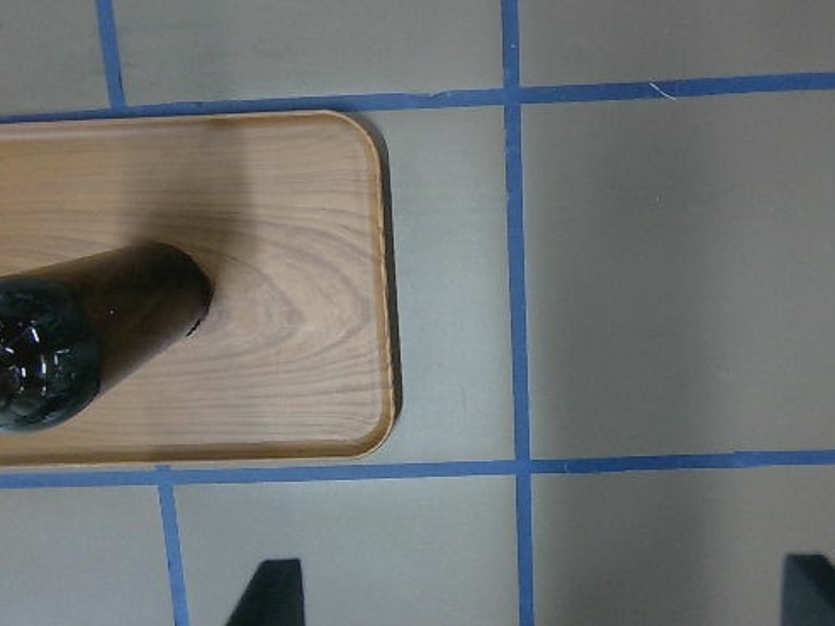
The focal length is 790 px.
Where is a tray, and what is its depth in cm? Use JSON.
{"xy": [270, 197], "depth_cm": 49.4}
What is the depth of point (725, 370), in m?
0.51
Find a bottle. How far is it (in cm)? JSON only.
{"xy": [33, 343], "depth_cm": 33.9}
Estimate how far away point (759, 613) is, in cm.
54.1
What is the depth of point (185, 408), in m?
0.52
